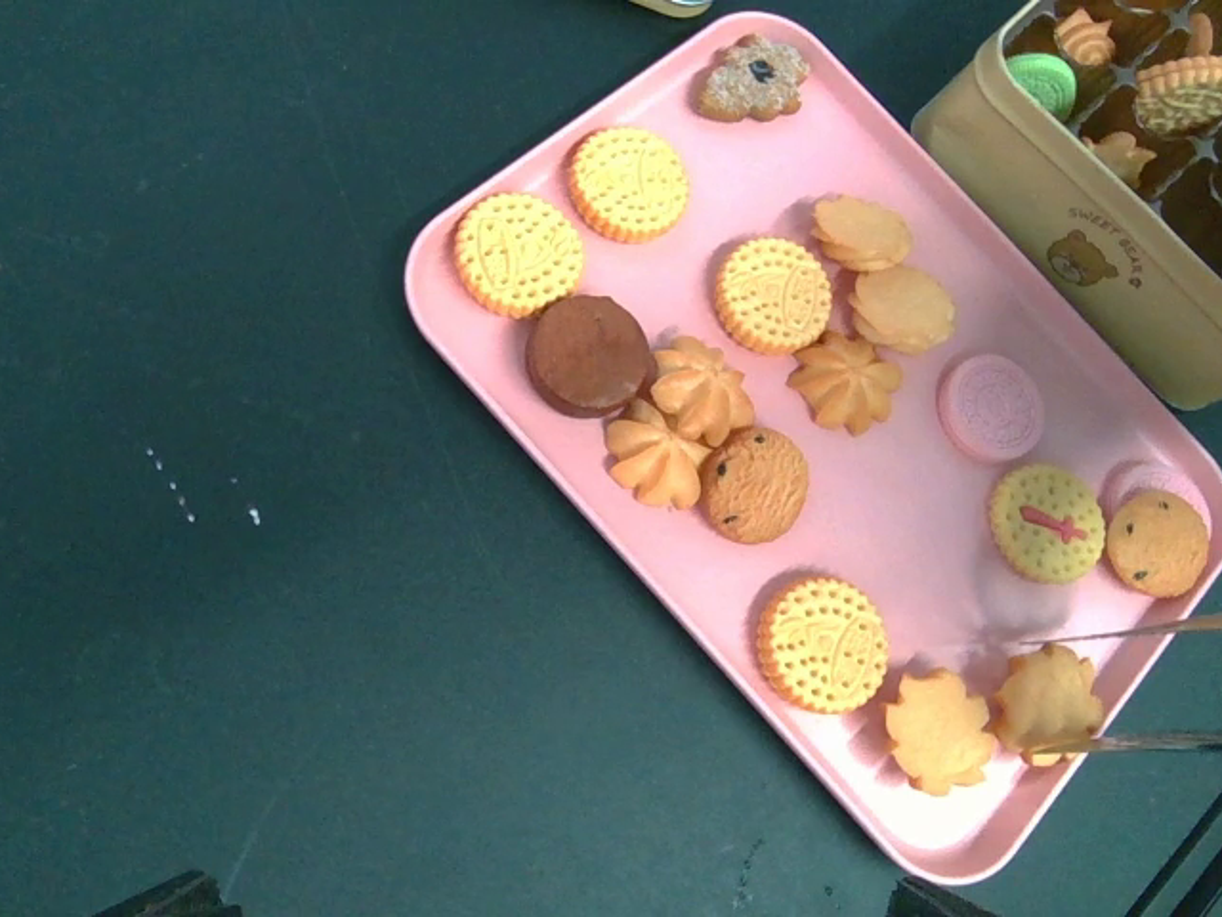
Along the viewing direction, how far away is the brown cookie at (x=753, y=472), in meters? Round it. Somewhere near 0.30 m.
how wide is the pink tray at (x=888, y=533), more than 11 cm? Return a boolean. true
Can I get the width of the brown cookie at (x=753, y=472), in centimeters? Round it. Probably around 4 cm.
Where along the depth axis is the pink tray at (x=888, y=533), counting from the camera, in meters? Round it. Somewhere near 0.32 m.
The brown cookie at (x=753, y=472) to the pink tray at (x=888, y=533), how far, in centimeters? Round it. ~7 cm
